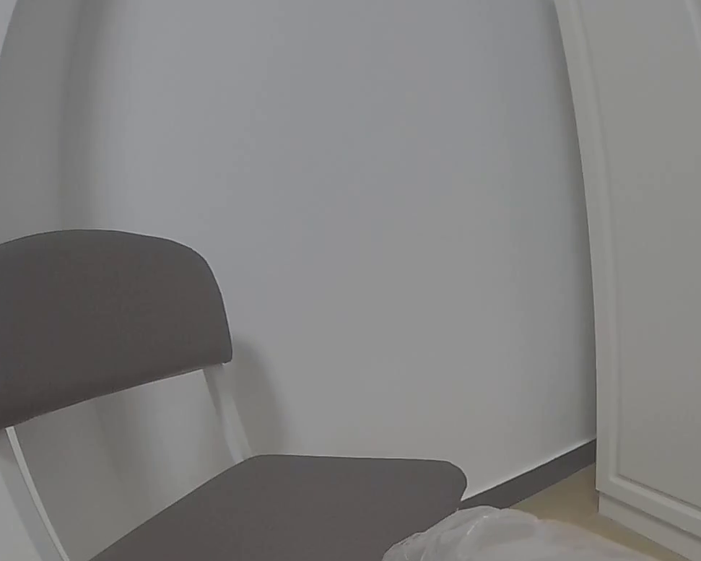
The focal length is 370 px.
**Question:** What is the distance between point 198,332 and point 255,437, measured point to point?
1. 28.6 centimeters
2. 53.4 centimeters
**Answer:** 1

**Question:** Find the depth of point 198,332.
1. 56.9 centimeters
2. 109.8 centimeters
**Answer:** 1

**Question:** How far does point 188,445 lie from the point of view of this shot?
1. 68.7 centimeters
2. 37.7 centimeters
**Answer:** 1

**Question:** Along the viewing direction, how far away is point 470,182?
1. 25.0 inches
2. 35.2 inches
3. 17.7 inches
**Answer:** 2

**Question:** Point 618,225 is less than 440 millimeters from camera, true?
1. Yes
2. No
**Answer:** 2

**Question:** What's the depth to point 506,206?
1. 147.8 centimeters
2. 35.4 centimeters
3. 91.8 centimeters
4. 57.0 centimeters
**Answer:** 3

